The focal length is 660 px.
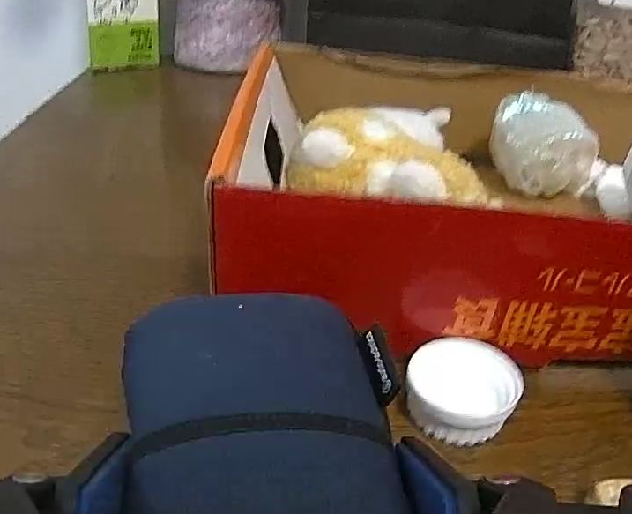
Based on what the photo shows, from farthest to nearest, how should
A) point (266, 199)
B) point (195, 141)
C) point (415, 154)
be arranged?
point (195, 141)
point (415, 154)
point (266, 199)

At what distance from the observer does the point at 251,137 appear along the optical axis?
0.29 m

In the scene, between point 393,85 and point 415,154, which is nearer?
point 415,154

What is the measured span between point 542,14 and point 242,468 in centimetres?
59.8

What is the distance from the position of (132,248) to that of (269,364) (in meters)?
0.20

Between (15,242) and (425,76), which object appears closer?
(15,242)

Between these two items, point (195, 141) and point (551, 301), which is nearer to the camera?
point (551, 301)

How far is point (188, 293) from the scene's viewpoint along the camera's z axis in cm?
29.9

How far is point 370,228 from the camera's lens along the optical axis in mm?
225

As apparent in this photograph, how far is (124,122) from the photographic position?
0.50 meters

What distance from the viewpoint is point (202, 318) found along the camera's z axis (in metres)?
0.16

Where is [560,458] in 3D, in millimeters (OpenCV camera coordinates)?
(89, 72, 219)

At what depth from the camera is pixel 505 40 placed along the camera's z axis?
2.000ft

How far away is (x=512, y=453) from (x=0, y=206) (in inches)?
12.38

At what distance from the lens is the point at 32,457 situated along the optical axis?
0.20m

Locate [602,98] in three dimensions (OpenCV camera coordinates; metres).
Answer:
(0.205, -0.114, 0.430)

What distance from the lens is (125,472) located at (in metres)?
0.13

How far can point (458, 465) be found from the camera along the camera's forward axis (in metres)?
0.22

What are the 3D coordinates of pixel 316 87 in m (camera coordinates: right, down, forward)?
(0.001, -0.114, 0.434)

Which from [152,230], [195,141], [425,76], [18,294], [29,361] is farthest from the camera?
[195,141]

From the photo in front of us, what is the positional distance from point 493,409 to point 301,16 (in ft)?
1.85
